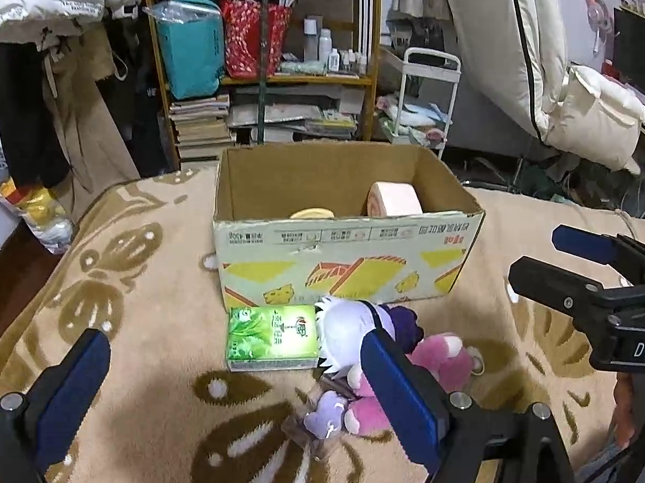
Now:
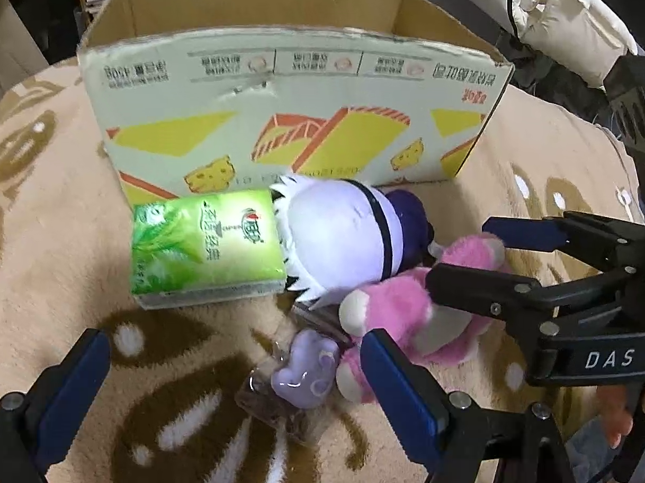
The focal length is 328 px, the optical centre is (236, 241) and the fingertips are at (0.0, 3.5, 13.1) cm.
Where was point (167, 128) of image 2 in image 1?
[258, 266]
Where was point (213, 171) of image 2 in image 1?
[281, 292]
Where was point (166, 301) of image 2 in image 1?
[246, 366]
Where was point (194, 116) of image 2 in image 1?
[273, 261]
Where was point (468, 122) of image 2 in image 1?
[452, 256]
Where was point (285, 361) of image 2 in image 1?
[314, 408]
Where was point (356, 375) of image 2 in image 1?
[357, 416]
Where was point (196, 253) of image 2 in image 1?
[268, 340]
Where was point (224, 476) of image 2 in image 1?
[266, 476]
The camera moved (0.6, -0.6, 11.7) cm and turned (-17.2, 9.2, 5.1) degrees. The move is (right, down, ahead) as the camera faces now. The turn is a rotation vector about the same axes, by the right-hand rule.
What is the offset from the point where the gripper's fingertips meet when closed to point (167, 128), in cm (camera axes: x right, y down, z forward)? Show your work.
Same point in image 1: (258, 266)
Lens distortion: too large to triangulate
Depth ≈ 14.4 cm
Right of the camera ≈ -3.2 cm
Down from the camera ≈ -5.3 cm
Offset = (right, down, depth) - fingertips = (-3.2, -5.3, 14.4) - (0.0, 3.5, 13.1) = (-3.2, -8.8, 1.3) cm
Between the fingers? no
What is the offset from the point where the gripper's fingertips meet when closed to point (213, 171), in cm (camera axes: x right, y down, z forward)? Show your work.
Same point in image 1: (281, 292)
Lens distortion: too large to triangulate
Depth ≈ 17.5 cm
Right of the camera = (x - centre x) * depth / focal length = (213 - 236) * 17.5 / 328 = -1.2 cm
Down from the camera = (y - centre y) * depth / focal length = (171 - 241) * 17.5 / 328 = -3.7 cm
Offset = (right, down, depth) - fingertips = (-1.2, -3.7, 17.5) - (0.0, 3.5, 13.1) = (-1.2, -7.2, 4.4) cm
Between the fingers? no
